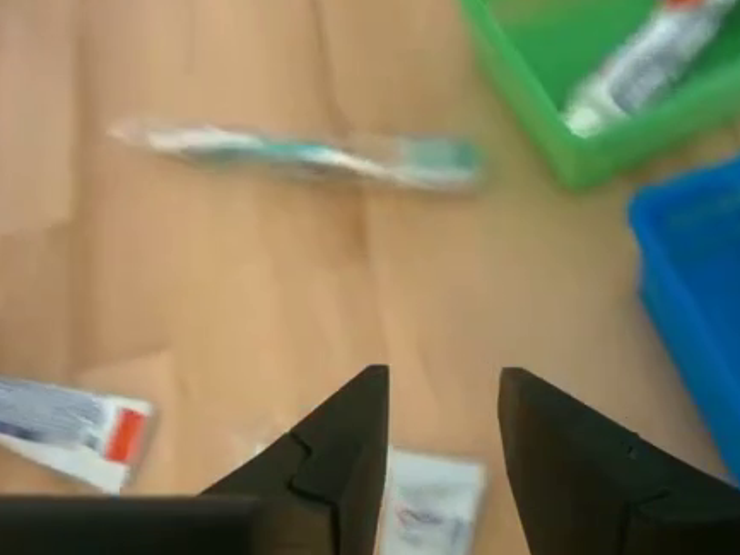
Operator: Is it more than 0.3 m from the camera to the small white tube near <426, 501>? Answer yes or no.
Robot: No.
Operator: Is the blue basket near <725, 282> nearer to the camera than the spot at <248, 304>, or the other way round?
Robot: The blue basket near <725, 282>.
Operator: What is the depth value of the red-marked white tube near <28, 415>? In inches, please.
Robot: 8.8 in.
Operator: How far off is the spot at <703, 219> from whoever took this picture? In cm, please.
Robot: 18.2 cm.
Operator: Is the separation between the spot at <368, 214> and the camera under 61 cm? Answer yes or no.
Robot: Yes.
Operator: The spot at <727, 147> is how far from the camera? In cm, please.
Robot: 22.3 cm.
